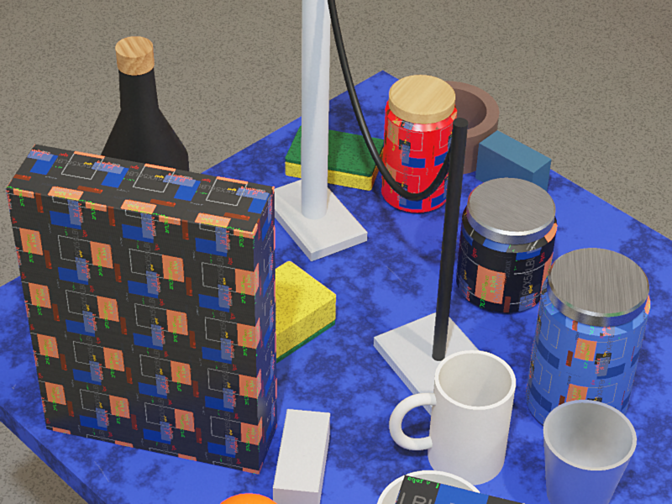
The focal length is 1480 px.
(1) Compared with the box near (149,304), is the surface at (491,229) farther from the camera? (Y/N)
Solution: Y.
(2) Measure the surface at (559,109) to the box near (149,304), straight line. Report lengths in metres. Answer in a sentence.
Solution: My estimate is 1.68 m.
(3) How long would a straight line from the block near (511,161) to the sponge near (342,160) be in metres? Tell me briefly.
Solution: Best guess: 0.17 m.
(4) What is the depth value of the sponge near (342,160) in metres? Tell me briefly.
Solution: 1.52 m, roughly.
